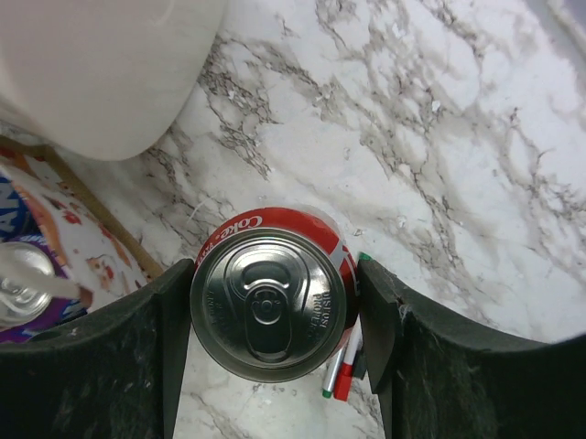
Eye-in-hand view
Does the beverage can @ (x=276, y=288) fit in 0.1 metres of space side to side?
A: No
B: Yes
B

